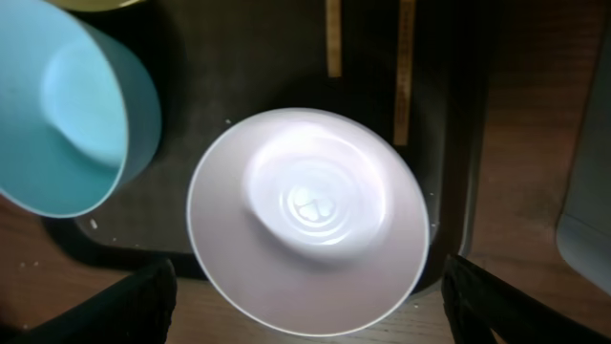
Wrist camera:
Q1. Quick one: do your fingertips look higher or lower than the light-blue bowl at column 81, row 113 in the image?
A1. In the image, the fingertips appear lower than the light-blue bowl at column 81, row 113.

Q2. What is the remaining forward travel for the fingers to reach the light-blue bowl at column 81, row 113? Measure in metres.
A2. It's 0.136 metres.

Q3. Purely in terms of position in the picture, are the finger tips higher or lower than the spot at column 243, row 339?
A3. In the picture, the finger tips appear higher than the spot at column 243, row 339.

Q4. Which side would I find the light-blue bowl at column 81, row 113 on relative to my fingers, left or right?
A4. Left, judging by the image.

